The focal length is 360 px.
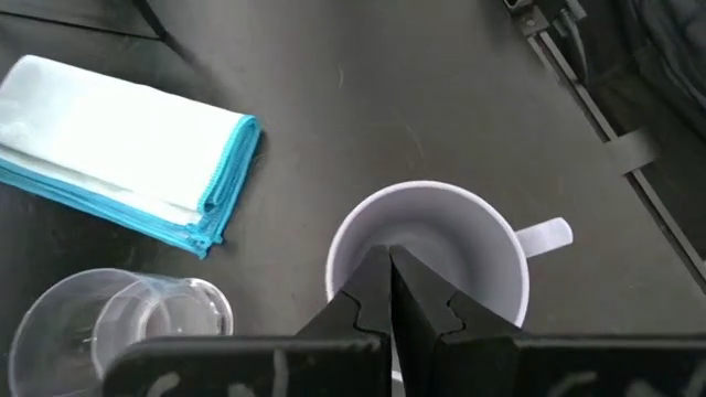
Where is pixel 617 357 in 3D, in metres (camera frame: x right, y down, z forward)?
(0.026, 0.016, 0.036)

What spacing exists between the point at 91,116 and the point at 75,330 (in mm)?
162

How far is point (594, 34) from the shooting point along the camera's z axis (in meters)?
0.268

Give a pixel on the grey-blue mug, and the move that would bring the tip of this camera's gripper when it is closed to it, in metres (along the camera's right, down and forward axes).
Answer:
[469,245], offset (0.049, 0.003, 0.076)

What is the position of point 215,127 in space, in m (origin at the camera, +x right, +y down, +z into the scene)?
(-0.098, -0.053, 0.250)

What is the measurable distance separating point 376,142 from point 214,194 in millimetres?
120

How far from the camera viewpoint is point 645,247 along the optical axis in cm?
24.0

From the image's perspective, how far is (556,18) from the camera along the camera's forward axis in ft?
0.858

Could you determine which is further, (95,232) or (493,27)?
(493,27)

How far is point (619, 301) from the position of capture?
232 mm

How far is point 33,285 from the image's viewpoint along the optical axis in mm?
250

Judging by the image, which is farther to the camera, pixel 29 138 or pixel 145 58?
pixel 145 58

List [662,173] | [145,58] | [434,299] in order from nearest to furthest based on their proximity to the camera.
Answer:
[434,299] → [662,173] → [145,58]

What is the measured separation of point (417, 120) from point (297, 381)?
25.3 centimetres

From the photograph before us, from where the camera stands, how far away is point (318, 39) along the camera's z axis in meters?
0.293

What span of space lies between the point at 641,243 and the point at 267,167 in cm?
26.7

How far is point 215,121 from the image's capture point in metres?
0.251

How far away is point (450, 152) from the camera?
26.3 cm

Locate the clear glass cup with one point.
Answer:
(121, 325)
